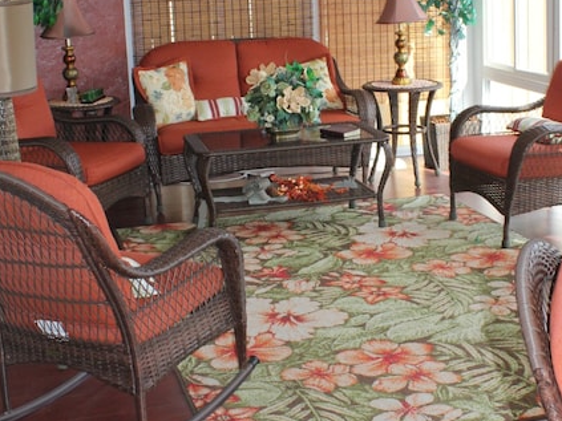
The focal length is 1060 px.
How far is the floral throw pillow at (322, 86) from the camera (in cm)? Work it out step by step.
Endpoints: (312, 60), (338, 109)
True size ≈ 36.1 cm
Size in pixels = √((338 − 312)² + (109 − 60)²) = 55 px
Depth = focal length × true size ÷ size in pixels = 1060 × 36.1 ÷ 55 = 695.7 cm
